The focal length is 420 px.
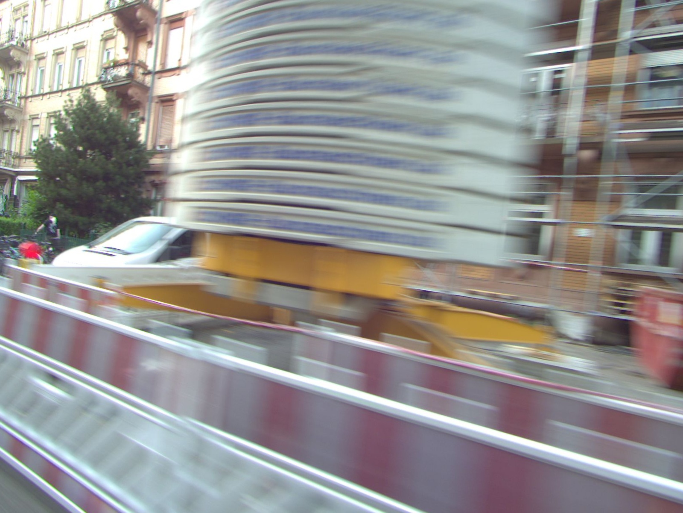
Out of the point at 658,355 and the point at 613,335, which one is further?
the point at 613,335

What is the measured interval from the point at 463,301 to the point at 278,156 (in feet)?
32.3

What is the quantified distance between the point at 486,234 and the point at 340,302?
1.36 m

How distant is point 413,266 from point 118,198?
690 inches

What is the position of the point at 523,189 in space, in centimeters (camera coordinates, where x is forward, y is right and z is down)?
(353, 148, -52)

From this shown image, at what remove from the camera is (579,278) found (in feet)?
36.3

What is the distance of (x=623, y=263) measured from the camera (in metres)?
10.9

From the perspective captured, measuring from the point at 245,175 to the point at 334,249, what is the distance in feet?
3.25

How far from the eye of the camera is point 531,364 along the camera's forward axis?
6257 mm

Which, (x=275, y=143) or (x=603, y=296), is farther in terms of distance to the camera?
(x=603, y=296)

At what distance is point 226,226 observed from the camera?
3643mm

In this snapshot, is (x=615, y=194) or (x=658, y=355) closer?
(x=658, y=355)

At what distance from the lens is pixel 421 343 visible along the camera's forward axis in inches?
149

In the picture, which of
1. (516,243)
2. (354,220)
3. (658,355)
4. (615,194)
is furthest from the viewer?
(615,194)

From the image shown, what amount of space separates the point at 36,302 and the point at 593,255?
1166 cm

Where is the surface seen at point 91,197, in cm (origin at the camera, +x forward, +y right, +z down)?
(1601, -978, -221)

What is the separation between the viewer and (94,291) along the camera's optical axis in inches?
182

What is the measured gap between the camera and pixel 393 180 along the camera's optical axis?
328cm

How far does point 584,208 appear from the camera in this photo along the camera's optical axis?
11.1 metres

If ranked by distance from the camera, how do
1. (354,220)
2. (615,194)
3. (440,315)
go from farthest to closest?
(615,194) → (440,315) → (354,220)

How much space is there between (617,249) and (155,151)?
16.8 m

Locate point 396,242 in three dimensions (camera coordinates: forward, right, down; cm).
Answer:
(327, 42, -10)

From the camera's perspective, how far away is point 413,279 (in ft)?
12.1
